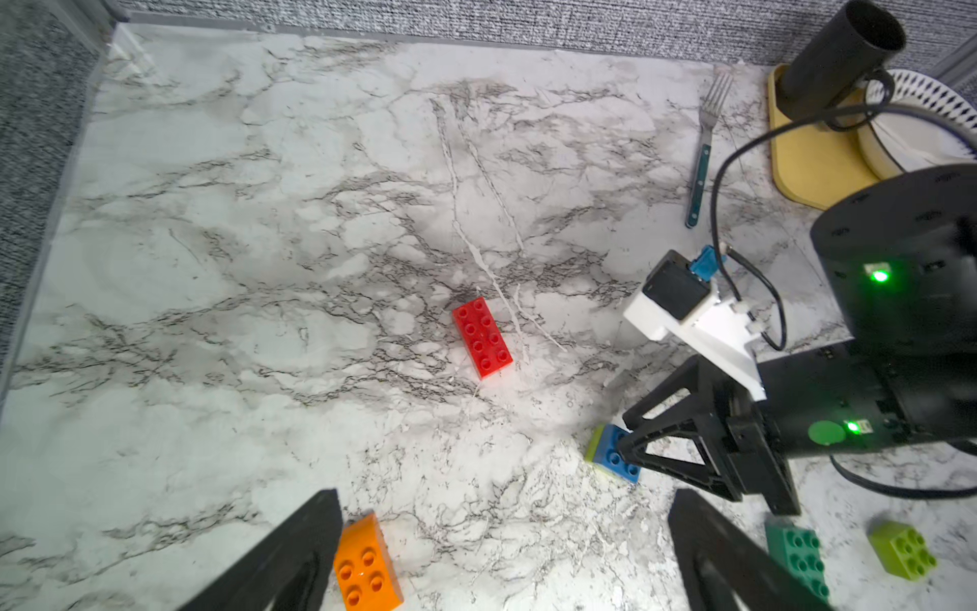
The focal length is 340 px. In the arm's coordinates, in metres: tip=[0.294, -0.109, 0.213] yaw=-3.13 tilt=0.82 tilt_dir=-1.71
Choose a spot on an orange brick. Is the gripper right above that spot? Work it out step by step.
Orange brick: pixel (364, 569)
Going straight down, the gripper lands at: (461, 462)
Offset right in the image ≈ -0.067 m
Offset up in the image ≈ -0.063 m
Image right, in the arm's axes = (cos(yaw), sin(yaw)) = (cos(-3.13), sin(-3.13)) = (-1.000, -0.012)
Image up, in the arm's axes = (-sin(yaw), cos(yaw)) = (0.012, -1.000)
Move = offset right × image right + offset up × image up = -0.067 × (-1.000, -0.012) + (-0.063) × (0.012, -1.000) = (0.066, 0.064) m
New position = tip + move = (0.294, -0.109) + (0.066, 0.064) = (0.360, -0.045) m
Length of the move = √(0.066² + 0.064²) = 0.092 m
Lined up (within 0.02 m)? 0.092 ≥ 0.02, so no
